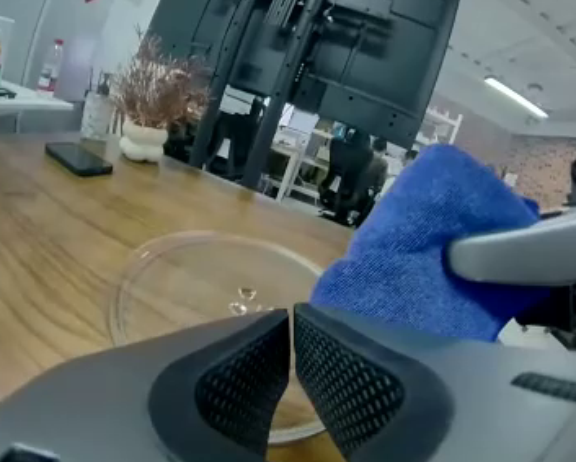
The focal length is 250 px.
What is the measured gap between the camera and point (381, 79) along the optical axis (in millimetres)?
676

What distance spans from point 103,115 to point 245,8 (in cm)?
52.8

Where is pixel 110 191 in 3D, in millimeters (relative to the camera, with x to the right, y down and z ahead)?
(-280, -53, 337)

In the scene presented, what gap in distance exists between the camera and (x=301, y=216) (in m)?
0.553

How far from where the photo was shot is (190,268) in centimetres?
25.5

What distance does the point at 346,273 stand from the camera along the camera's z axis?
5.03 inches

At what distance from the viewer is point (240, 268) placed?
0.943 ft

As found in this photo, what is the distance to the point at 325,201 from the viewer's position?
250.4cm

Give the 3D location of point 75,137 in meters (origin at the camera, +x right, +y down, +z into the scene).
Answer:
(-0.510, -0.202, 0.455)

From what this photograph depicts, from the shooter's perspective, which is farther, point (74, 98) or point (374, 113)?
point (74, 98)

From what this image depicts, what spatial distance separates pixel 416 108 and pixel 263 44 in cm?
55.8

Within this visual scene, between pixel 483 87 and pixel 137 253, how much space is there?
4.870m

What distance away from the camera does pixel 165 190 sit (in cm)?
42.4

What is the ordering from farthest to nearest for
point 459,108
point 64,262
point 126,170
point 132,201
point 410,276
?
point 459,108 → point 126,170 → point 132,201 → point 64,262 → point 410,276

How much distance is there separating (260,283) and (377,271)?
6.85 inches

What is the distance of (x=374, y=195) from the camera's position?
8.504 ft

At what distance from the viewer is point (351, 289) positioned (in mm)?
126

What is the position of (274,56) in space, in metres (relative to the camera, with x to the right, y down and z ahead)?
(-0.045, -0.566, 0.679)

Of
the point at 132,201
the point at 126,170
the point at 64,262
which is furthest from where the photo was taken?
the point at 126,170

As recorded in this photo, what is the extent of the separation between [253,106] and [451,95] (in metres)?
3.374

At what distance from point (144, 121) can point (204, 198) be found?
0.226m

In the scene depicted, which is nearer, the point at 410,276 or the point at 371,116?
the point at 410,276

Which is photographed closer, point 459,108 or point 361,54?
point 361,54
